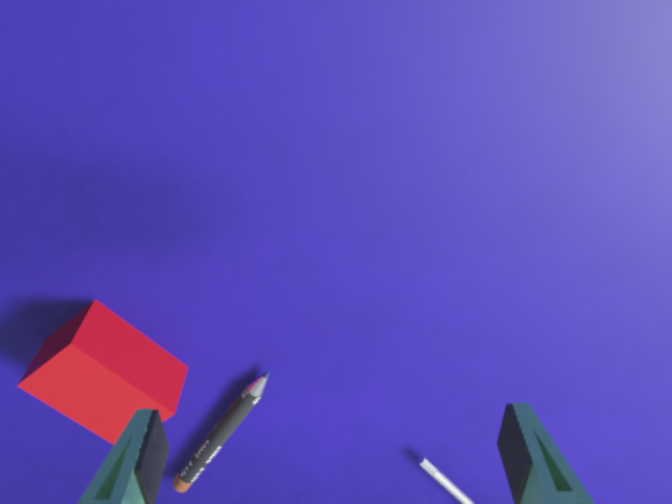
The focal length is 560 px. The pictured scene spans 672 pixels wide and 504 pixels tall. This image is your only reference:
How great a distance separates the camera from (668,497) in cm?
27.7

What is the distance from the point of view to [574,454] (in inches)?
10.14

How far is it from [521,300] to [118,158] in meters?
0.147

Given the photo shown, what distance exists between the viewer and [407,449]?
10.03 inches

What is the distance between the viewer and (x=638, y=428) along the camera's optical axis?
248 millimetres

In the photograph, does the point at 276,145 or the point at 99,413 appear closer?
the point at 276,145

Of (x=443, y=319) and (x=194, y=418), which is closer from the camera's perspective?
(x=443, y=319)

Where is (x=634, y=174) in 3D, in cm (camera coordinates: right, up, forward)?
(9.5, 2.5, 17.9)

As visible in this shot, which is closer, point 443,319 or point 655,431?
point 443,319

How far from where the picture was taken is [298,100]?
16.5cm

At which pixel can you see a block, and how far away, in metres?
[103, 373], 0.193 metres

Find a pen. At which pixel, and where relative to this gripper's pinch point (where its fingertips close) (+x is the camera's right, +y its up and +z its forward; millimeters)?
(221,433), offset (-47, -38, 112)

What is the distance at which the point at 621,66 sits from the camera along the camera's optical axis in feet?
0.526

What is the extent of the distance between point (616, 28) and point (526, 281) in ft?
0.285

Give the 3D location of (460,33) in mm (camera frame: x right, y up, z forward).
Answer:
(34, 60, 155)

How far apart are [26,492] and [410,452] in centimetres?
18.4

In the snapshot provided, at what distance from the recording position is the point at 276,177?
0.586ft

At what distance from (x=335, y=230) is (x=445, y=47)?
67mm

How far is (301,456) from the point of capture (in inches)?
10.09
